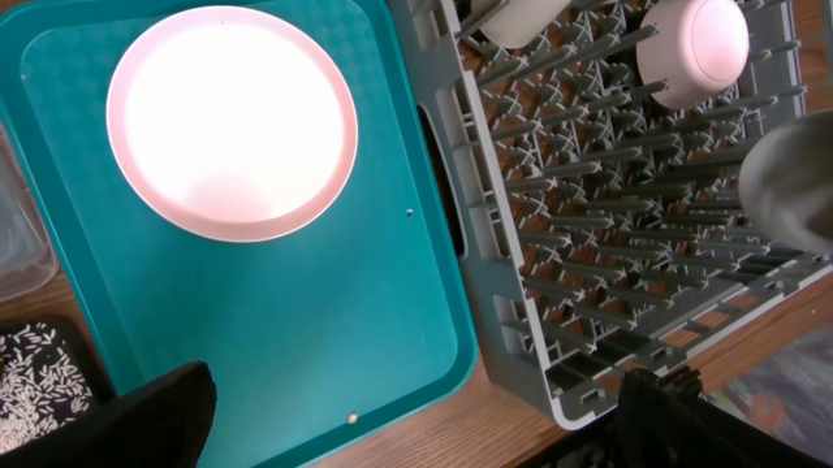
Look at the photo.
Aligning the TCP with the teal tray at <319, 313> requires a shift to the left.
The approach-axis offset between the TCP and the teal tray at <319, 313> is 24.5 centimetres.
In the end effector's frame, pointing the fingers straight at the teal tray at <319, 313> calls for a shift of 8.9 centimetres left and 16.3 centimetres down.
